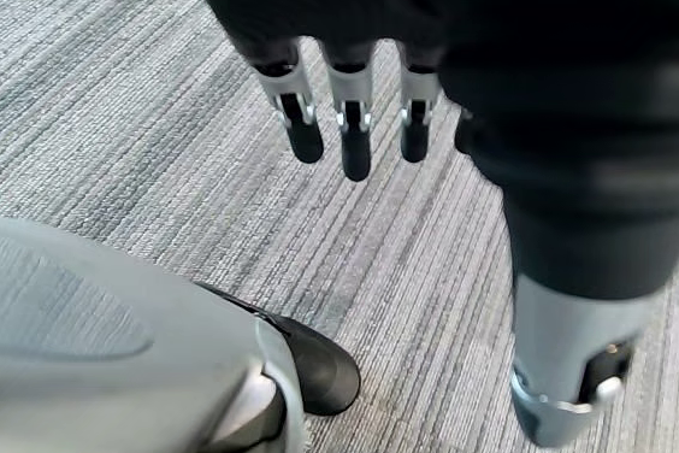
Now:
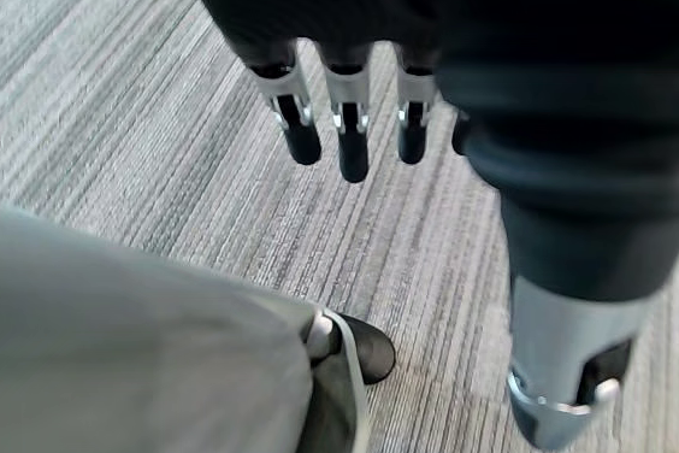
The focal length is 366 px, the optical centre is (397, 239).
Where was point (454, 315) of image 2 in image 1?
[434, 346]
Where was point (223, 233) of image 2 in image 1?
[185, 212]
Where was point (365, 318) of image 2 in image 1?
[333, 336]
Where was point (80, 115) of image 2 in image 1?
[47, 55]
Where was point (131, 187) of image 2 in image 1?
[89, 144]
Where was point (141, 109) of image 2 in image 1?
[119, 61]
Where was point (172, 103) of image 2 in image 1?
[156, 60]
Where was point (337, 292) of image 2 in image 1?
[306, 300]
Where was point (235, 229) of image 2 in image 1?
[200, 211]
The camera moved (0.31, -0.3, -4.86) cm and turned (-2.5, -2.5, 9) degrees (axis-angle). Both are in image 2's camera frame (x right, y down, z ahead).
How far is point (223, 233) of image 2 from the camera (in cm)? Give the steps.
In image 1: (185, 212)
Lens distortion: small
Without the rotation = (185, 212) rotated by (2.5, 2.5, -9) degrees = (203, 228)
Disparity in x = 203 - 223 = -20 px
Pixels from centre = 203 - 397 = -194 px
Depth = (focal length * move right - pixels from centre * move ahead) / disparity = (366 * 0.31 - (-194) * (-4.86)) / (-20) = (113.46 - 942.84) / (-20) = -829.38 / (-20) = 41.5 cm
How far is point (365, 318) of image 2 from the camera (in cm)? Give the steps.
In image 1: (333, 336)
Lens distortion: small
Without the rotation = (333, 336) rotated by (2.5, 2.5, -9) degrees = (364, 326)
Disparity in y = 326 - 318 = 8 px, too small to triangulate
Depth by eye: about 41.9 cm
